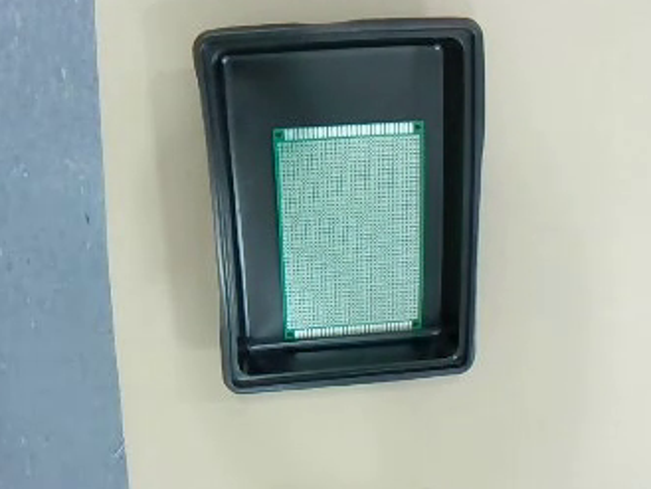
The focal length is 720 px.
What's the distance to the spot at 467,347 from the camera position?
39.0 centimeters
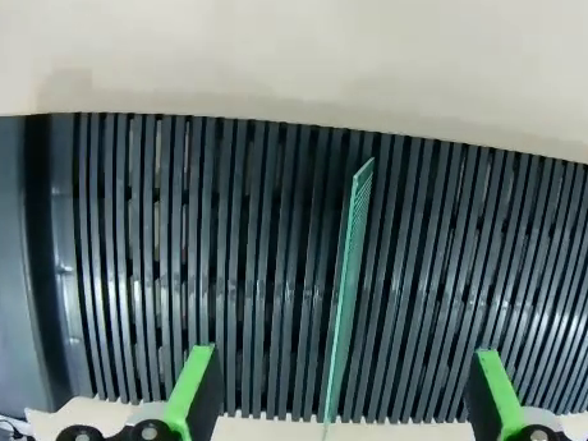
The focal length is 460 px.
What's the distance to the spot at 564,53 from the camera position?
23.0 centimeters
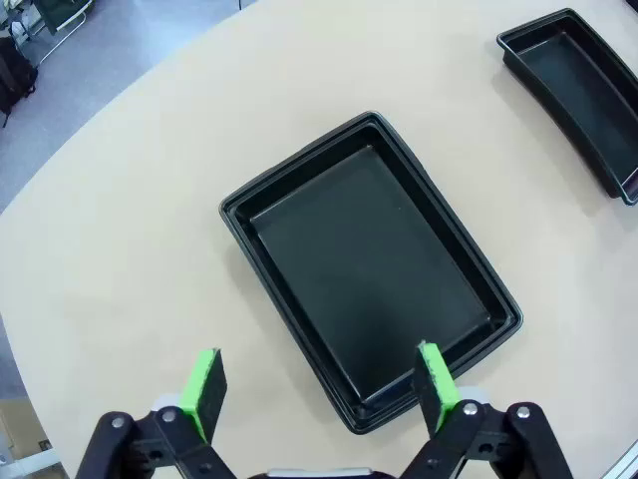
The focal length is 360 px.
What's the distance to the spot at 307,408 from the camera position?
24.9 centimeters
